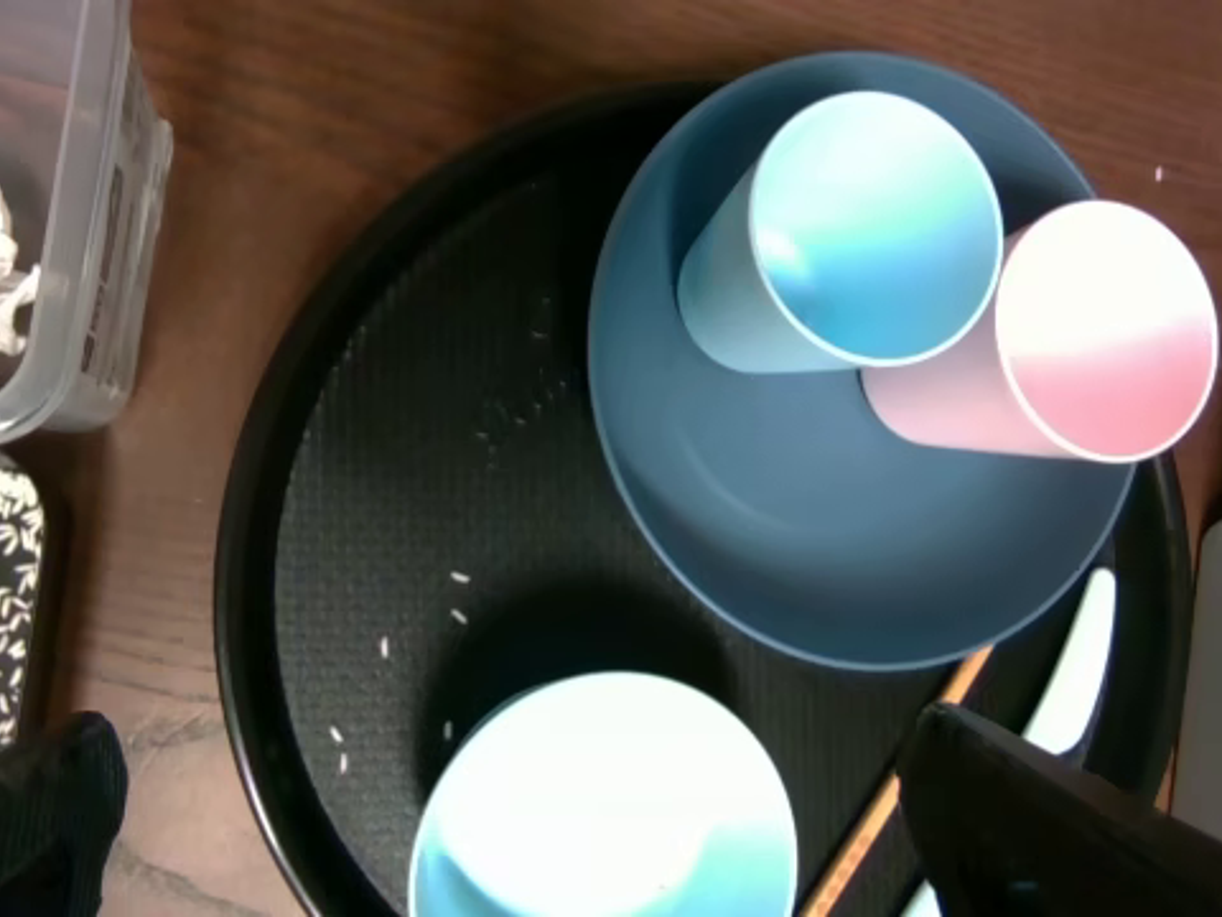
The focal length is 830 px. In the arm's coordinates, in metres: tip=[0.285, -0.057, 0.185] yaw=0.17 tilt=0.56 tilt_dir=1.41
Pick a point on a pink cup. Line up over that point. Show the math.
Pink cup: at (1073, 380)
Going straight down, the gripper lands at: (399, 597)
Error right in the picture ≈ 0.194 m
Error up in the picture ≈ 0.070 m
Picture right, in the arm's axes = (cos(yaw), sin(yaw)) = (cos(0.17), sin(0.17)) = (0.986, 0.169)
Picture up, in the arm's axes = (-sin(yaw), cos(yaw)) = (-0.169, 0.986)
Move = error right * picture right + error up * picture up = 0.194 * (0.986, 0.169) + 0.070 * (-0.169, 0.986) = (0.179, 0.102) m
Target = tip + move = (0.285, -0.057) + (0.179, 0.102) = (0.464, 0.045) m
Length of the move = sqrt(0.179^2 + 0.102^2) = 0.206 m
Lined up before moving (within 0.02 m)? 0.206 >= 0.02, so no
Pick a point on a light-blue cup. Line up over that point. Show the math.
Light-blue cup: at (841, 268)
Going straight down, the gripper lands at: (399, 597)
Error right in the picture ≈ 0.142 m
Error up in the picture ≈ 0.112 m
Picture right, in the arm's axes = (cos(yaw), sin(yaw)) = (cos(0.17), sin(0.17)) = (0.986, 0.169)
Picture up, in the arm's axes = (-sin(yaw), cos(yaw)) = (-0.169, 0.986)
Move = error right * picture right + error up * picture up = 0.142 * (0.986, 0.169) + 0.112 * (-0.169, 0.986) = (0.121, 0.134) m
Target = tip + move = (0.285, -0.057) + (0.121, 0.134) = (0.406, 0.077) m
Length of the move = sqrt(0.121^2 + 0.134^2) = 0.181 m
Lined up before moving (within 0.02 m)? 0.181 >= 0.02, so no
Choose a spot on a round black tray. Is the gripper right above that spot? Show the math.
Round black tray: at (421, 475)
Going straight down, the gripper lands at: (399, 597)
Error right in the picture ≈ 0.007 m
Error up in the picture ≈ 0.041 m
Picture right, in the arm's axes = (cos(yaw), sin(yaw)) = (cos(0.17), sin(0.17)) = (0.986, 0.169)
Picture up, in the arm's axes = (-sin(yaw), cos(yaw)) = (-0.169, 0.986)
Move = error right * picture right + error up * picture up = 0.007 * (0.986, 0.169) + 0.041 * (-0.169, 0.986) = (0.000, 0.042) m
Target = tip + move = (0.285, -0.057) + (0.000, 0.042) = (0.285, -0.015) m
Length of the move = sqrt(0.000^2 + 0.042^2) = 0.042 m
Lined up (within 0.02 m)? 0.042 >= 0.02, so no
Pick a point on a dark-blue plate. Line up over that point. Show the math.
Dark-blue plate: at (879, 548)
Going straight down, the gripper lands at: (399, 597)
Error right in the picture ≈ 0.176 m
Error up in the picture ≈ 0.018 m
Picture right, in the arm's axes = (cos(yaw), sin(yaw)) = (cos(0.17), sin(0.17)) = (0.986, 0.169)
Picture up, in the arm's axes = (-sin(yaw), cos(yaw)) = (-0.169, 0.986)
Move = error right * picture right + error up * picture up = 0.176 * (0.986, 0.169) + 0.018 * (-0.169, 0.986) = (0.170, 0.047) m
Target = tip + move = (0.285, -0.057) + (0.170, 0.047) = (0.455, -0.010) m
Length of the move = sqrt(0.170^2 + 0.047^2) = 0.176 m
Lined up before moving (within 0.02 m)? 0.176 >= 0.02, so no
